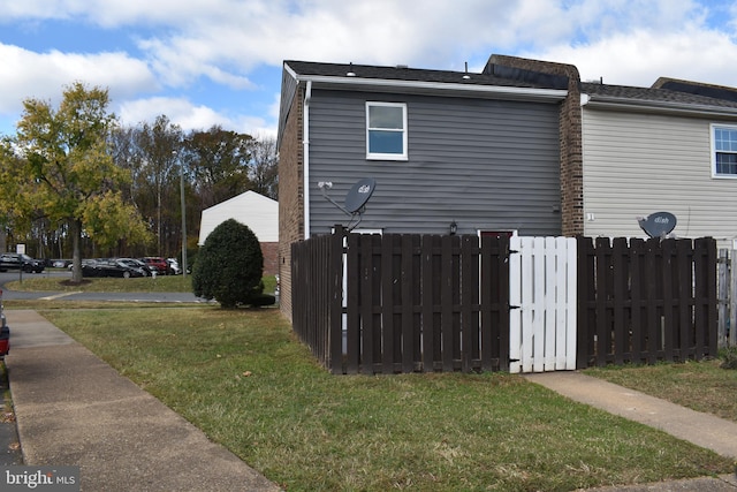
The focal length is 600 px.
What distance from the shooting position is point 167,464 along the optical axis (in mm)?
4254

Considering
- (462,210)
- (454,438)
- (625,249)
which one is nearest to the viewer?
(454,438)

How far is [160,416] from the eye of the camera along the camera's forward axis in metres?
5.56

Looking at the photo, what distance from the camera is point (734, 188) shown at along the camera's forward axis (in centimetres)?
1443

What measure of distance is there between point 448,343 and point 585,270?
6.99 ft

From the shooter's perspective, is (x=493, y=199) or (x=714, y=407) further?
(x=493, y=199)

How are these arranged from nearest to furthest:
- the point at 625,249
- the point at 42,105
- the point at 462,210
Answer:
the point at 625,249 → the point at 462,210 → the point at 42,105

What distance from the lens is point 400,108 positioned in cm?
1278

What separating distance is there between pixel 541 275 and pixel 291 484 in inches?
193

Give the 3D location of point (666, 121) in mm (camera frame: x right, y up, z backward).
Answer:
(6894, 2880, -13898)

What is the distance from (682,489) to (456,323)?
12.8 ft

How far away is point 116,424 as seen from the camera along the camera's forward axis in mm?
5301

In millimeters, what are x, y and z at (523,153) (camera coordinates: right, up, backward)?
(3462, 2059, -13414)

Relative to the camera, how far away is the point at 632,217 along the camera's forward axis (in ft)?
44.7

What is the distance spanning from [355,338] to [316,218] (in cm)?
521

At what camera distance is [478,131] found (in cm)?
1317

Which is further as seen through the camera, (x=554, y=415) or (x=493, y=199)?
(x=493, y=199)

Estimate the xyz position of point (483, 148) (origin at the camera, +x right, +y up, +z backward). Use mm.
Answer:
(2519, 2152, -13195)

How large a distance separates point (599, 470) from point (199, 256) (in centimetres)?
1416

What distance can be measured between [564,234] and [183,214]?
1116 inches

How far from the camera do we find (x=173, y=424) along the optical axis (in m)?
5.29

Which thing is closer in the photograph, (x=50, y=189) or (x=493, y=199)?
(x=493, y=199)

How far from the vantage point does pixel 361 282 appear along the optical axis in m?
7.37
